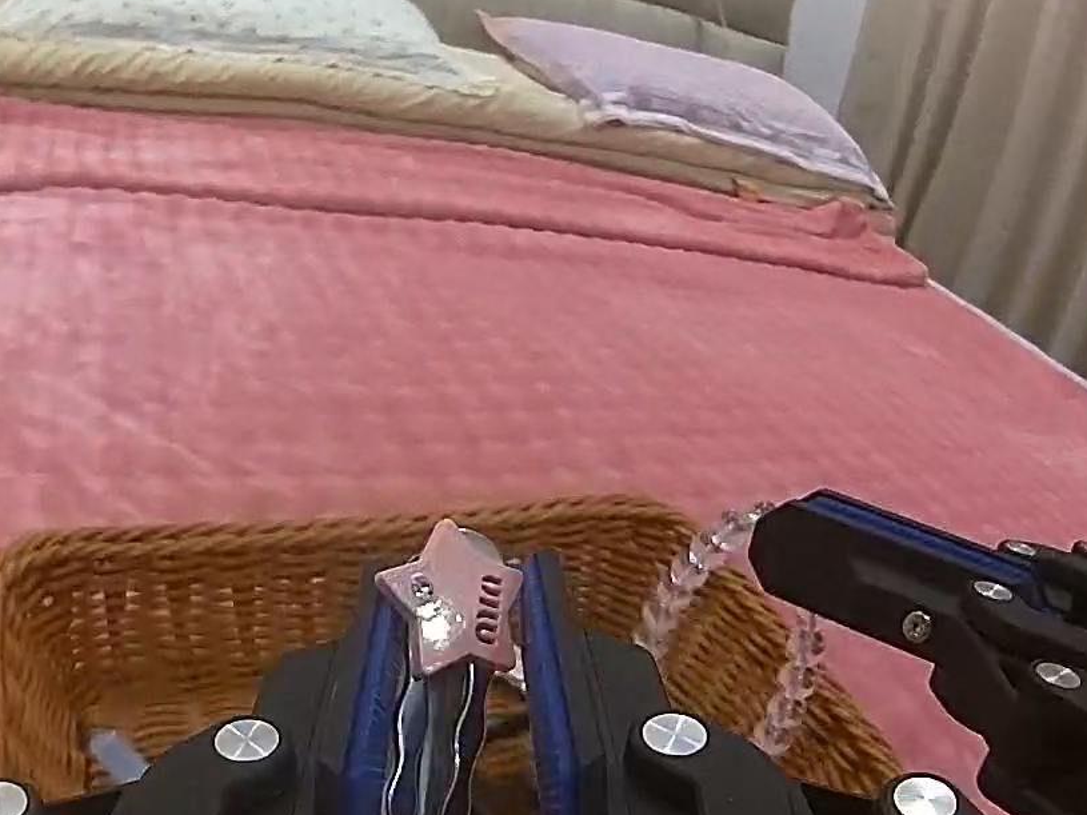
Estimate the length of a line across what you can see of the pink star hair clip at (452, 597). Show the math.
Actual size ≈ 1.8 cm
Edges: (393, 598), (518, 596)
Apparent size = √((518 − 393)² + (598 − 596)²) = 125 px
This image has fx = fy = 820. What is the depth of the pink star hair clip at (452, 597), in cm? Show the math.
Depth = focal length × actual size / apparent size = 820 × 1.8 / 125 = 11.8 cm
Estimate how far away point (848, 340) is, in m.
0.879
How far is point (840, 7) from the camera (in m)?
2.082
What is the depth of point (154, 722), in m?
0.256
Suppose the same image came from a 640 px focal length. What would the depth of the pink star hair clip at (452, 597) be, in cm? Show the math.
Depth = focal length × actual size / apparent size = 640 × 1.8 / 125 = 9.2 cm
